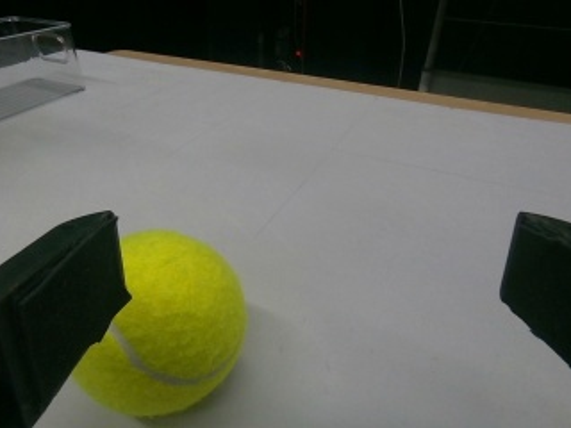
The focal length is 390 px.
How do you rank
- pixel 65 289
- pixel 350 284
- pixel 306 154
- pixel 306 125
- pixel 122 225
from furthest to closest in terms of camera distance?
pixel 306 125
pixel 306 154
pixel 122 225
pixel 350 284
pixel 65 289

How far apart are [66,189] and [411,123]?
307 mm

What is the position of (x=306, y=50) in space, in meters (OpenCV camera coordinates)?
(0.095, -0.760, 1.801)

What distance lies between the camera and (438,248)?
23.1cm

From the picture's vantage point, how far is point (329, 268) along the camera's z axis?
21.6 cm

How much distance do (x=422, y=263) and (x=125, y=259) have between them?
0.16 m

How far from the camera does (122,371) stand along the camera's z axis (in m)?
0.11

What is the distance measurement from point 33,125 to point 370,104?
343mm

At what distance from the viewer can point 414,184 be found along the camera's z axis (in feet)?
0.95

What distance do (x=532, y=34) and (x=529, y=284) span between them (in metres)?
1.60

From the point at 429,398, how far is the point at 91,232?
14.4 cm

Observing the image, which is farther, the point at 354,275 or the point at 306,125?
the point at 306,125

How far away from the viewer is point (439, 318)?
18.9 centimetres

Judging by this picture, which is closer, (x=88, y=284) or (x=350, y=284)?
(x=88, y=284)

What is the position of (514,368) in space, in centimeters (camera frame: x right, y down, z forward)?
(9.9, 6.7, 16.8)

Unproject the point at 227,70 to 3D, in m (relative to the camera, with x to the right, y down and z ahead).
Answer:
(-0.081, -0.199, 0.536)

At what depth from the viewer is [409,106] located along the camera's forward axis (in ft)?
1.36

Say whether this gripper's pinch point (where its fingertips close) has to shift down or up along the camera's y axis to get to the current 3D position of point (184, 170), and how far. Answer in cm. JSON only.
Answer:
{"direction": "up", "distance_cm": 4.1}

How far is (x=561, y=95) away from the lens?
1.36 m

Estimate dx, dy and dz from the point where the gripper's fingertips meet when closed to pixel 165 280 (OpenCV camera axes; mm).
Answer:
(-45, 15, 9)

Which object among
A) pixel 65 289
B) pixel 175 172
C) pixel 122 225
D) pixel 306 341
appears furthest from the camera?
pixel 175 172

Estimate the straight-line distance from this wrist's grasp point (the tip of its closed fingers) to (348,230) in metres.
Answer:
0.14

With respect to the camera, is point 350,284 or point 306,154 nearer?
point 350,284

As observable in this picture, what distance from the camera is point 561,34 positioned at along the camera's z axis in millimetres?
1285

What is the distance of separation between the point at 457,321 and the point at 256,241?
11.6 cm

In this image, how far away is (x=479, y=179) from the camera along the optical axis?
0.30 meters

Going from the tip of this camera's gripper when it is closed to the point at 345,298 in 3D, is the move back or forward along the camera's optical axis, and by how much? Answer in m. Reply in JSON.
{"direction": "forward", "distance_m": 0.086}
